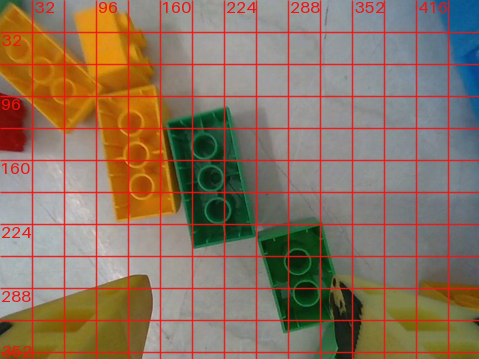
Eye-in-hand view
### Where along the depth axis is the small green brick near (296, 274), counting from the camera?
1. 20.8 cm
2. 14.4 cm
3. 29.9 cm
2

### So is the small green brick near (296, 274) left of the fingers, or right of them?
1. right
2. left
1

